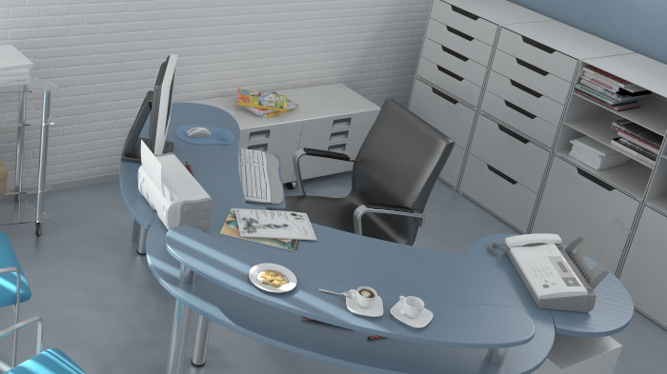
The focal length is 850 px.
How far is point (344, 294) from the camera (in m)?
2.72
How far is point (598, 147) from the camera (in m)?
4.76
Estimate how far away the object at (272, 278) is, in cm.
275.4
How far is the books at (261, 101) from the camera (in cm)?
509.7
